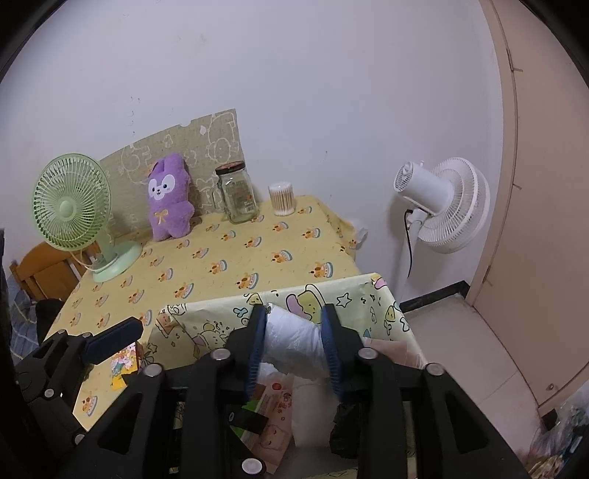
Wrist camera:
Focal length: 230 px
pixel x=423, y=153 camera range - 61 cm
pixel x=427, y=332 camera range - 96 cm
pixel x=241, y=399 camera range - 7 cm
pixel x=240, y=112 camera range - 50 cm
